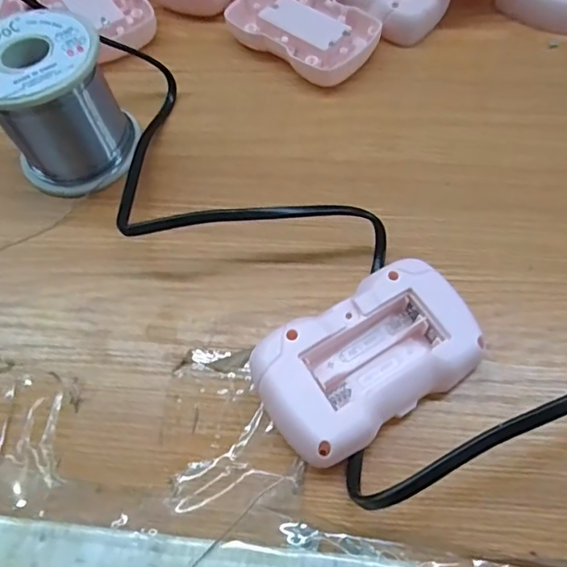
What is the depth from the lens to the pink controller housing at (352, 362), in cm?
20.6
